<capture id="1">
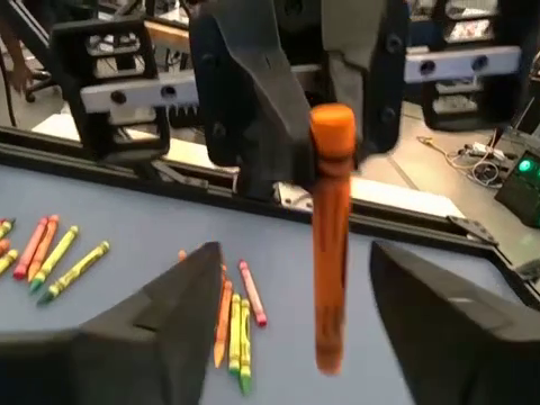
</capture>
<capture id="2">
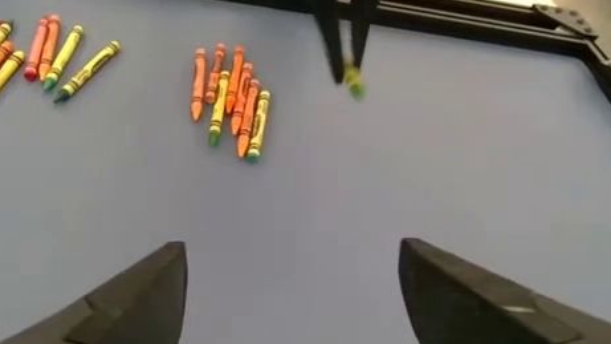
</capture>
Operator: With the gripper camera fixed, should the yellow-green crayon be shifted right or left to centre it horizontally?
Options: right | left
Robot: right
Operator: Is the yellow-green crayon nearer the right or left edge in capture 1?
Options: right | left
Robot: left
